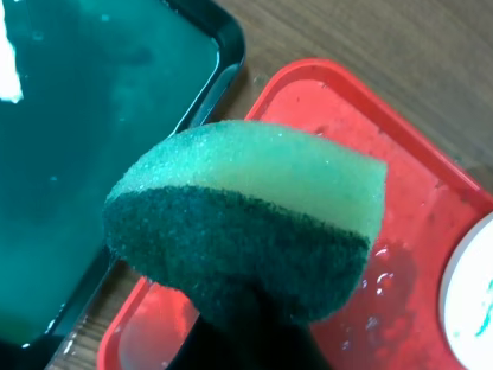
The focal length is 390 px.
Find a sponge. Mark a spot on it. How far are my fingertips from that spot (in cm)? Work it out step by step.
Where the fingertips would meet: pixel (250, 303), depth ≈ 9.5 cm
Sponge: pixel (244, 208), depth ≈ 7.0 cm
Ahead = object depth - fingertip depth = 7.0 - 9.5 = -2.5 cm
Right of the fingertips ≈ -0.1 cm
Down from the fingertips ≈ -2.6 cm
Distance = sqrt(ahead^2 + right^2 + down^2) = sqrt((-2.5)^2 + (-0.1)^2 + (-2.6)^2) = 3.6 cm
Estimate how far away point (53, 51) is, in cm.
25.0
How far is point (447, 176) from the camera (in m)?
0.347
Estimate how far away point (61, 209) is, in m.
0.259
